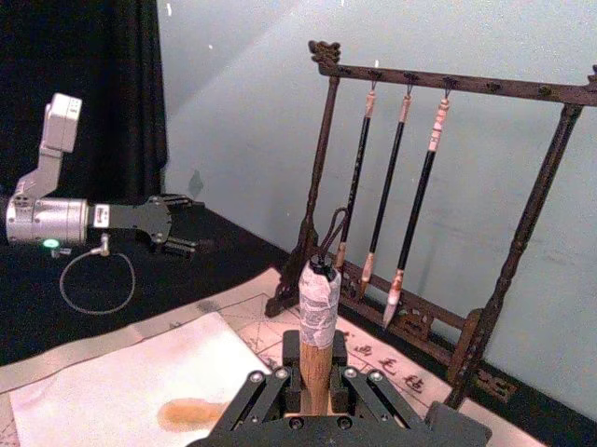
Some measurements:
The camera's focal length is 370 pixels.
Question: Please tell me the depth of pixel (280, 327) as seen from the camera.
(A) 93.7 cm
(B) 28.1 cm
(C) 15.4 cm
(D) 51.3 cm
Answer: D

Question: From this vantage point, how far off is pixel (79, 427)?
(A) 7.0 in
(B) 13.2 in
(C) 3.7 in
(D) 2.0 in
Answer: B

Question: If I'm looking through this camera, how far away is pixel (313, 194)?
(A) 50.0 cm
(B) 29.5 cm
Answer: A

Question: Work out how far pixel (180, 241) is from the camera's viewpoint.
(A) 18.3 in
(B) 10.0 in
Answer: A

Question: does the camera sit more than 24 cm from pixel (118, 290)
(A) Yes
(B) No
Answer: A

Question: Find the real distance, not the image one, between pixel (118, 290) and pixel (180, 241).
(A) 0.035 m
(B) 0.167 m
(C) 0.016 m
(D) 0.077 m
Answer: B

